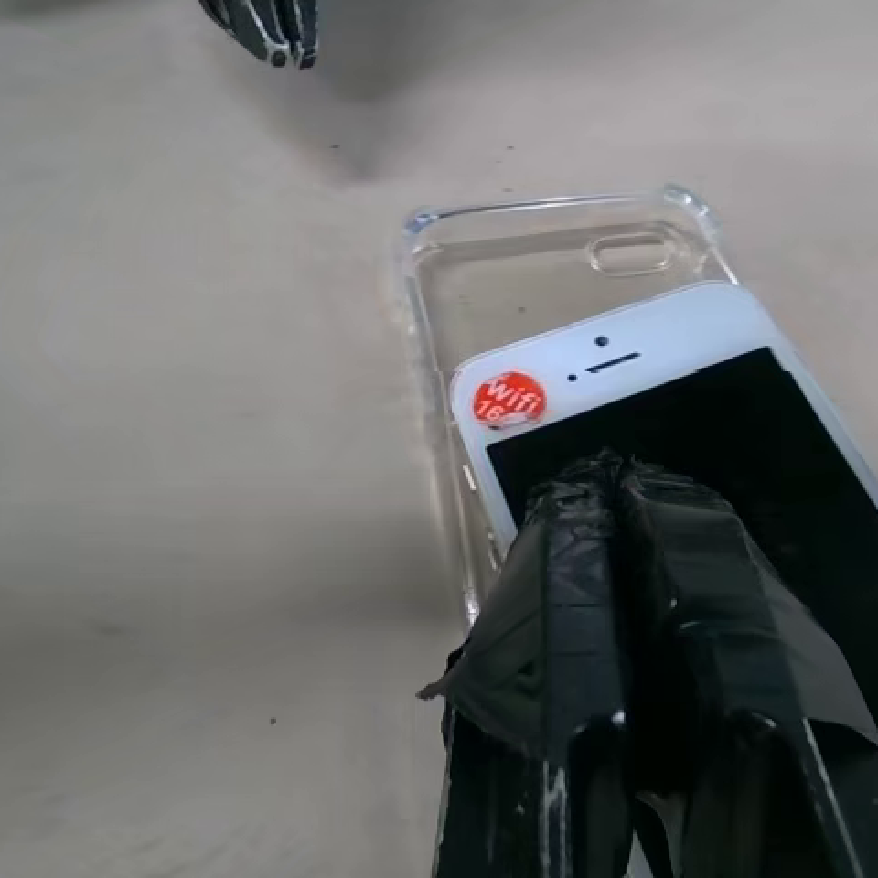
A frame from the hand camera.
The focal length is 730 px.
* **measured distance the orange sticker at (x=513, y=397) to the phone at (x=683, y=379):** 2.9 centimeters.
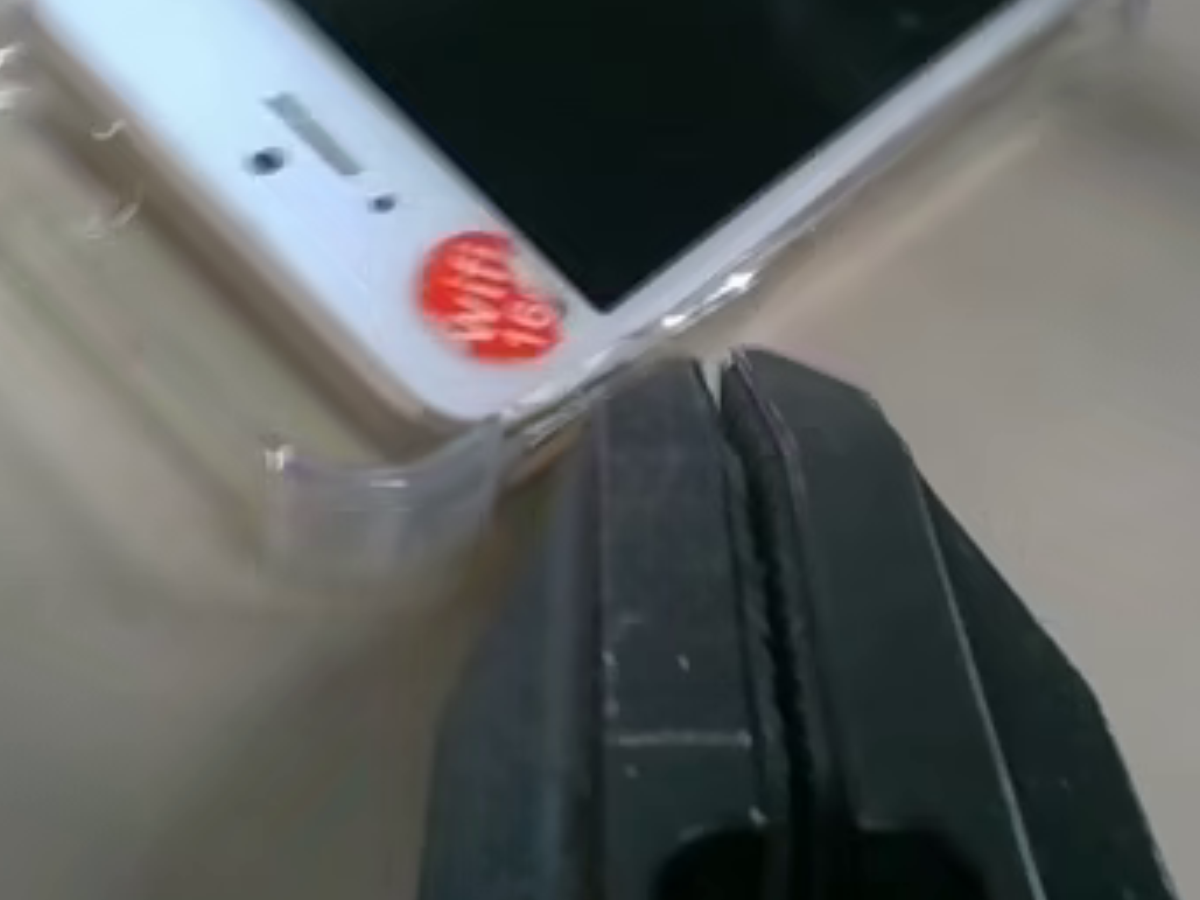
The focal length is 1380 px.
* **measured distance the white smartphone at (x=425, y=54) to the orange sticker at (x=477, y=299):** 2.6 centimeters.
